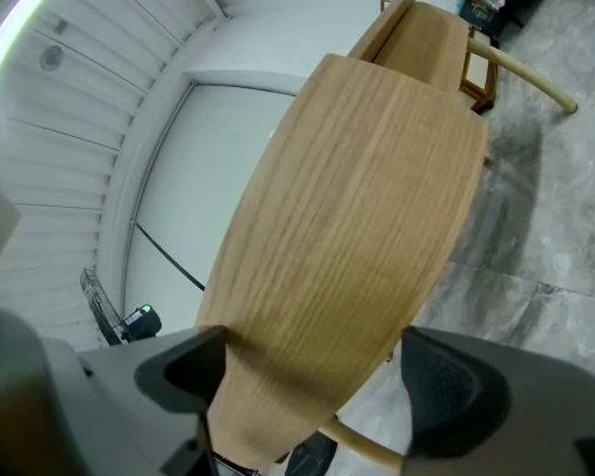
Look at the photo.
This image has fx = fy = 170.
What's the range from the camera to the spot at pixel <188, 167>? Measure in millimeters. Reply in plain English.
The range from the camera to the spot at pixel <188, 167> is 1470 millimeters.

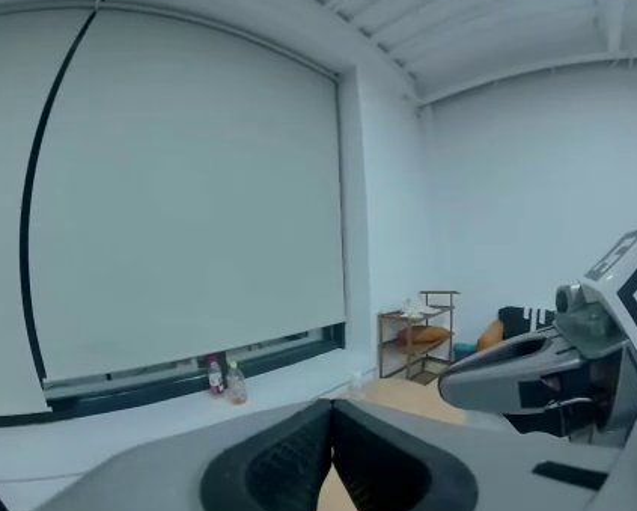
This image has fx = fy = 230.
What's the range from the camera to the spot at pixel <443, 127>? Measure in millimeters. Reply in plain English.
The range from the camera to the spot at pixel <443, 127> is 2097 millimeters.

